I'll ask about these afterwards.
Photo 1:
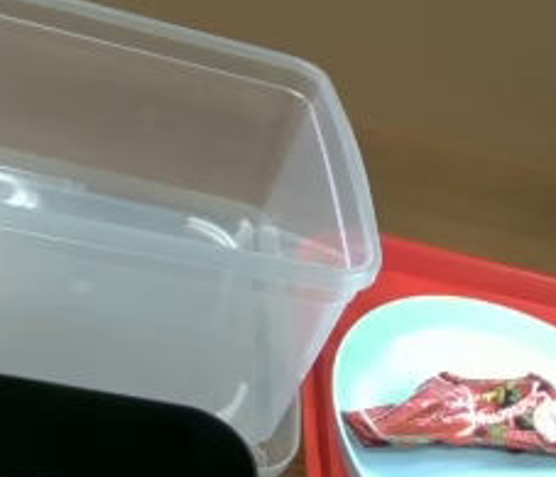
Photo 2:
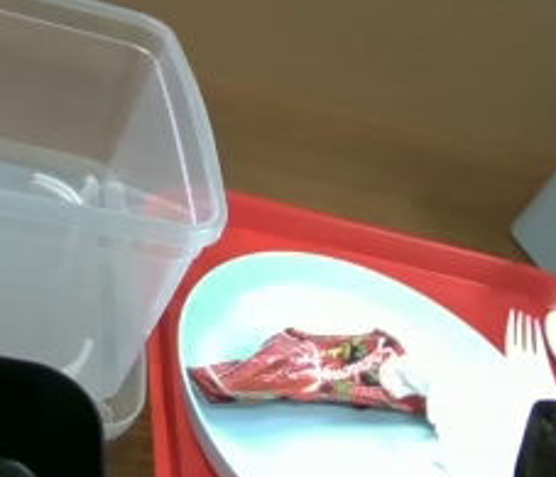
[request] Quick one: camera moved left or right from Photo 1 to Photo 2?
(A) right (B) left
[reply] A
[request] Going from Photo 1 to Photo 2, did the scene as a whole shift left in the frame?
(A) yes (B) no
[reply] A
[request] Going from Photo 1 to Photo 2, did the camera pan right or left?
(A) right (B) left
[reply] A
